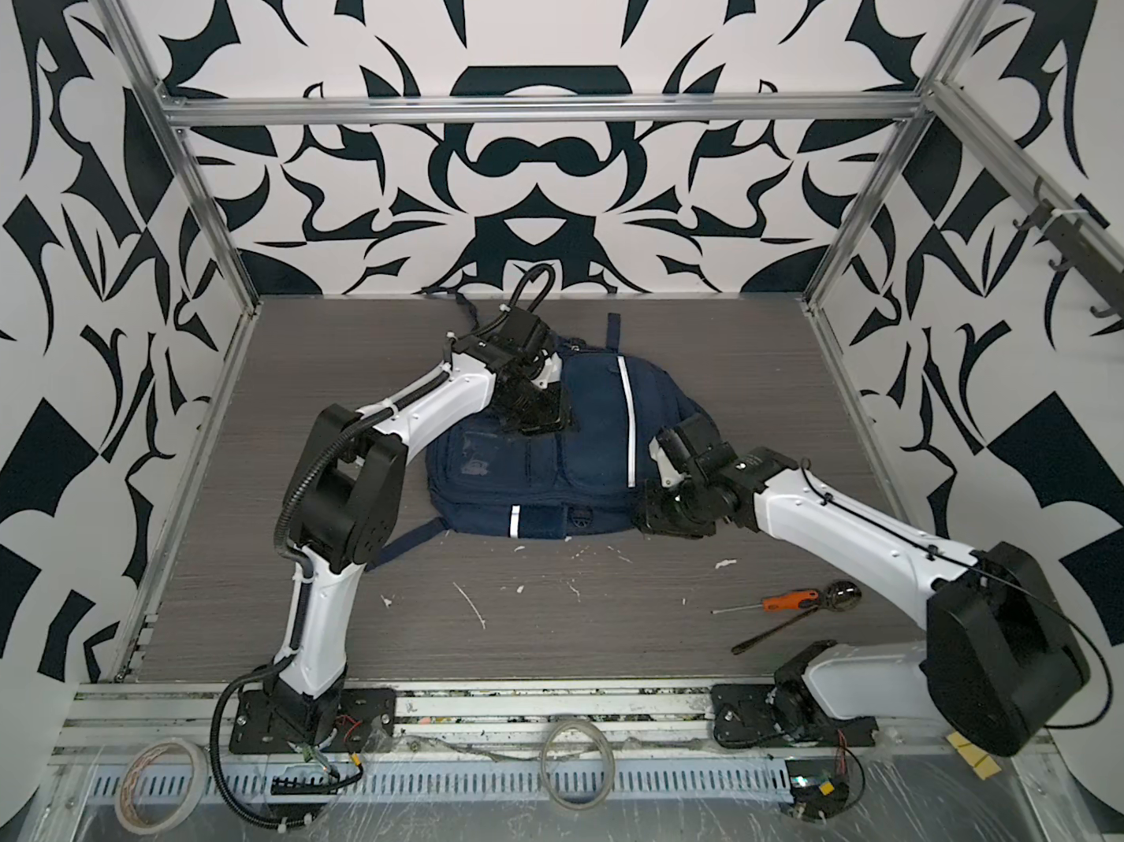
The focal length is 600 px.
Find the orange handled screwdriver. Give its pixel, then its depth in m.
(782, 602), 0.844 m
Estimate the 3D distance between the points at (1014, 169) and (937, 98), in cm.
21.0
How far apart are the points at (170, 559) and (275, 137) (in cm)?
70.2
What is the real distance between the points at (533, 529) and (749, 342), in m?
0.63
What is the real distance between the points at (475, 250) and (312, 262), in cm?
33.6
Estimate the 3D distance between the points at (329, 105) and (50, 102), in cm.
37.0
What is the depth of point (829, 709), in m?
0.63
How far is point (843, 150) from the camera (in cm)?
103.9
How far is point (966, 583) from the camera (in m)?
0.46
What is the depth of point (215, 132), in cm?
99.7
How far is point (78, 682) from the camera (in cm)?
78.3
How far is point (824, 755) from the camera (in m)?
0.73
